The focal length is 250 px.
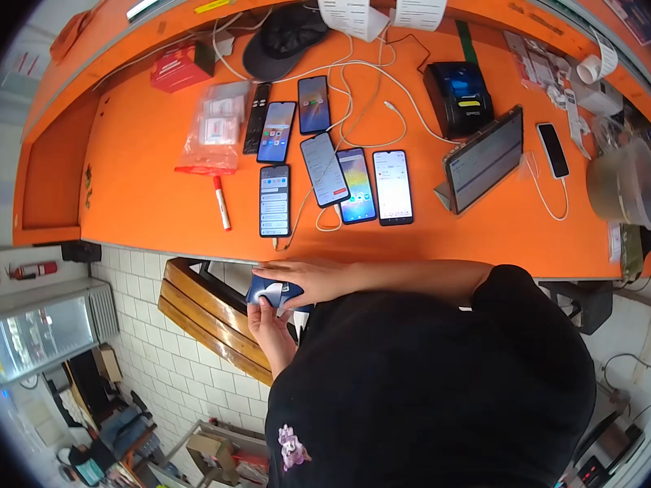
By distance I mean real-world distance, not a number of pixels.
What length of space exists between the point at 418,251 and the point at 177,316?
1.075m

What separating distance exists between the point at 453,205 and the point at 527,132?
1.111 feet

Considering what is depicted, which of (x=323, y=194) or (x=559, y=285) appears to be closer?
(x=323, y=194)

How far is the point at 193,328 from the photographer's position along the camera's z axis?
3.216 ft

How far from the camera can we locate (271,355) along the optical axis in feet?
1.257

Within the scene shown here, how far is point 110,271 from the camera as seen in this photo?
144.5cm

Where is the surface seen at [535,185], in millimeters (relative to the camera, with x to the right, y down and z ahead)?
(527, -150, 454)

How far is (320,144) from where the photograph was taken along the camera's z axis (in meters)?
0.522

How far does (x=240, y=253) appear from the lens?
0.574 meters

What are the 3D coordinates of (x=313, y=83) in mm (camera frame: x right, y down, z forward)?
(-36, -396, 525)

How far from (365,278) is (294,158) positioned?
32.2cm

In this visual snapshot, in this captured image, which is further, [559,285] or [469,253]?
[559,285]

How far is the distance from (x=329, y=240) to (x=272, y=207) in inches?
5.89

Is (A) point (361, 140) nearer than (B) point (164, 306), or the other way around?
(A) point (361, 140)

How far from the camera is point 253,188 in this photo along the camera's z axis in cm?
55.7

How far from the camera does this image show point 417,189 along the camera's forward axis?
511 mm

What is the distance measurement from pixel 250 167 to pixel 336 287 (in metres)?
0.355

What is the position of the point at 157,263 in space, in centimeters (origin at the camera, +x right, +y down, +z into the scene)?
(-116.3, 13.4, 143.7)

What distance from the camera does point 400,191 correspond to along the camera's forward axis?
51.2cm

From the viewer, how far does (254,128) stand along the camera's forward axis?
543 millimetres

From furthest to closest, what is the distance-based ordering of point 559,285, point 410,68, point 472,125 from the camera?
point 559,285, point 410,68, point 472,125

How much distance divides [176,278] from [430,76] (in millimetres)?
1183

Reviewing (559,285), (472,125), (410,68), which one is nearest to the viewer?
(472,125)
